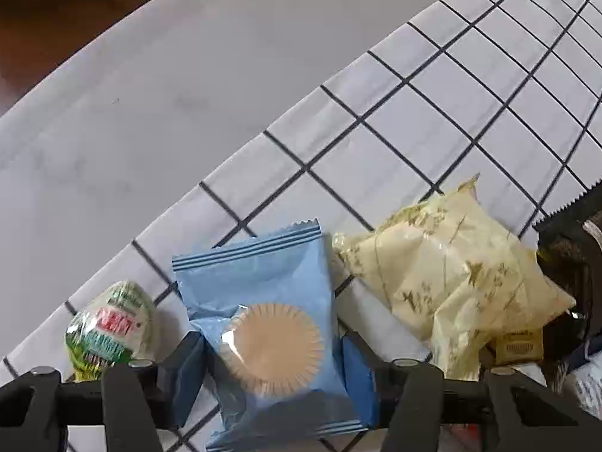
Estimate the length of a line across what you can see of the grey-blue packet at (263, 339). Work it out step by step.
True span ≈ 7.2 cm
Endpoints: (242, 241), (286, 442)
Span in pixels = √((286 - 242)² + (442 - 241)²) = 206 px
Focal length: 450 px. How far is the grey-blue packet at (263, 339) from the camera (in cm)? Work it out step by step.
Depth = focal length × true span / span in pixels = 450 × 7.2 / 206 = 15.7 cm
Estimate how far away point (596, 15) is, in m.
0.257
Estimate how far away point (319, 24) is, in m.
0.224
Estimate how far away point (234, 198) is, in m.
0.189
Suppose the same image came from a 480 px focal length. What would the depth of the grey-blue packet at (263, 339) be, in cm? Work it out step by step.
Depth = focal length × true span / span in pixels = 480 × 7.2 / 206 = 16.8 cm
